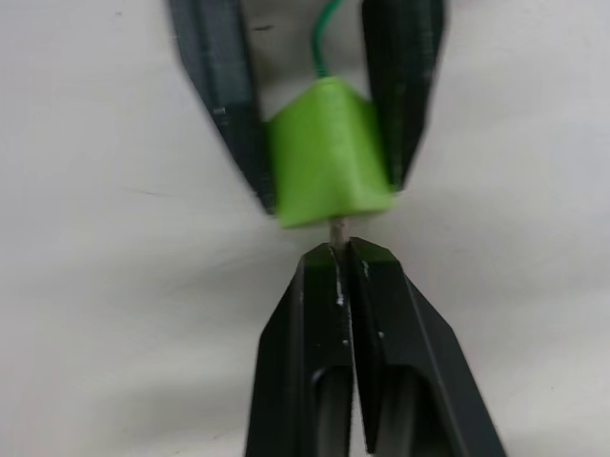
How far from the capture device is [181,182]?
4.04 inches

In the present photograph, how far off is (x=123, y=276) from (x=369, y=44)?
0.088 meters

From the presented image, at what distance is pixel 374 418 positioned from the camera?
0.065 m

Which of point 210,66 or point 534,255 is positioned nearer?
point 210,66

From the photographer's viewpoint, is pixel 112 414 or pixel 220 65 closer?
pixel 220 65

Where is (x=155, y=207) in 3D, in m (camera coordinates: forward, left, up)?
(0.102, 0.041, 0.005)

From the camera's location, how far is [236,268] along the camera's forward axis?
0.331 ft

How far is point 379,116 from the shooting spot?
8.9 cm

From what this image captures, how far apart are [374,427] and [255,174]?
5.6 cm

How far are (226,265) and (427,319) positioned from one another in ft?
0.182

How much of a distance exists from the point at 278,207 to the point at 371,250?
2.4 cm

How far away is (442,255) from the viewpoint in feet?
0.337

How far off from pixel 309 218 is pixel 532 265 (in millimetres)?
67

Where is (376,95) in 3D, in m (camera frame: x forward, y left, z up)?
(0.090, -0.017, 0.031)

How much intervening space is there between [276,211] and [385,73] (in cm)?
4.0

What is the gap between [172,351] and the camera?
98 mm

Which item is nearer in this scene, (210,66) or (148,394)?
(210,66)

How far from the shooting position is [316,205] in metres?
0.082

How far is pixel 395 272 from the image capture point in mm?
76

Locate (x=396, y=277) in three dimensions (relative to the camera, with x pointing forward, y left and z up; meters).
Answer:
(0.075, -0.018, -0.010)

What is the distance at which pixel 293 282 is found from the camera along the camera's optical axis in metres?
0.076
